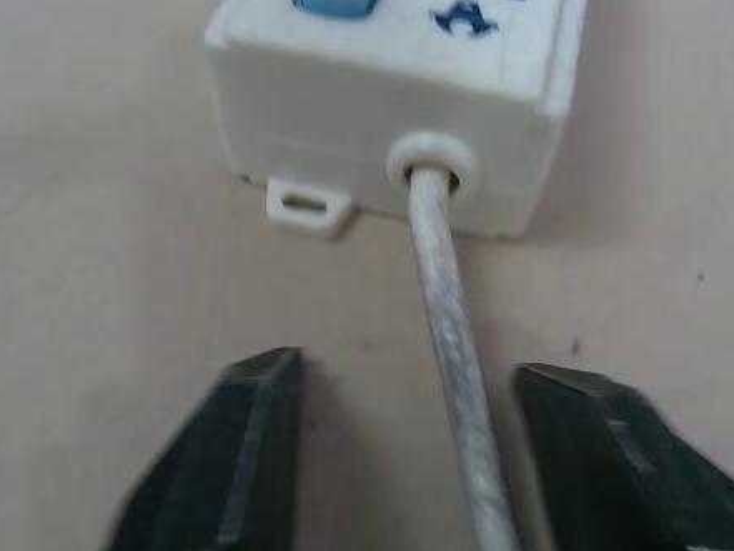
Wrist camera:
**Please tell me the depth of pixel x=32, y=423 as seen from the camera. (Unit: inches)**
4.1

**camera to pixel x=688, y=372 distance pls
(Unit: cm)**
11.7

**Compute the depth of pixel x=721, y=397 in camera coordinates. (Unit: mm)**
114

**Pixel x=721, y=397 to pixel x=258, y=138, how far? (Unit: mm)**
95

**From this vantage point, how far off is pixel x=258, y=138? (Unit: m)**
0.123

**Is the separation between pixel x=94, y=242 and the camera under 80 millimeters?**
no

